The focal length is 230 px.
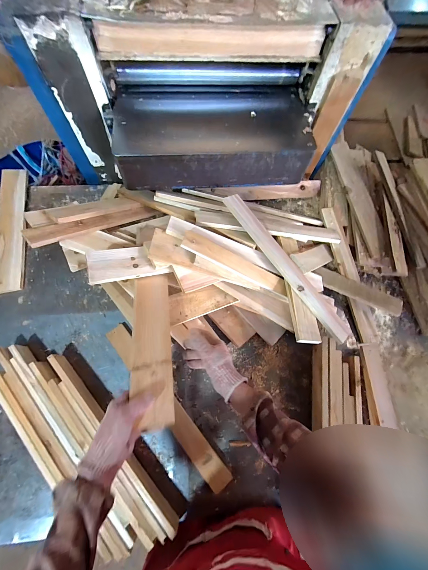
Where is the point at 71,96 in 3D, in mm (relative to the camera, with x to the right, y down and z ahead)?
(-360, -477, 588)

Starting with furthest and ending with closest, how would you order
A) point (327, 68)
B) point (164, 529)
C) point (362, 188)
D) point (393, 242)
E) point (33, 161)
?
point (33, 161) → point (362, 188) → point (393, 242) → point (327, 68) → point (164, 529)

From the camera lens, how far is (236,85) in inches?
27.03

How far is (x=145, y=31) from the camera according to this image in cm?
50.0

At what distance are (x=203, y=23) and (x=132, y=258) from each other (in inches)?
20.87

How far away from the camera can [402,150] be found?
1567 millimetres

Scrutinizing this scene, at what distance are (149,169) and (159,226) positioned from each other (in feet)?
0.562

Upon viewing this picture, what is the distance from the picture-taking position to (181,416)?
60.4 cm

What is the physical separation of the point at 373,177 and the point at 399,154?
3.718 feet

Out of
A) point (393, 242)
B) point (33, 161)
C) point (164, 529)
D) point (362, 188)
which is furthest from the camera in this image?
point (33, 161)

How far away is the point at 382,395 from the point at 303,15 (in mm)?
935

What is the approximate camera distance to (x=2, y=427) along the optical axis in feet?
1.928

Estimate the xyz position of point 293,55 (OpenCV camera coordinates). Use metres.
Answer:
(0.195, -0.562, 0.570)

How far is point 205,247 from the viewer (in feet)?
1.870

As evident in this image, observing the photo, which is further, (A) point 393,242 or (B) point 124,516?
(A) point 393,242

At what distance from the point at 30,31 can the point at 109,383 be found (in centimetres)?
80.1

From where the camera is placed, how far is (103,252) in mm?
548

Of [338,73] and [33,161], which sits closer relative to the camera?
[338,73]

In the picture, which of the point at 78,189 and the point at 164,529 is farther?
the point at 78,189

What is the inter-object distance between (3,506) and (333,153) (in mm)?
1424

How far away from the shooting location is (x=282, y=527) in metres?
0.491

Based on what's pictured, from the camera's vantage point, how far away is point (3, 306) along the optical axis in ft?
2.241

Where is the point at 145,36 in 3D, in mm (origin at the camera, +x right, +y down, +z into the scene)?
(-150, -542, 508)
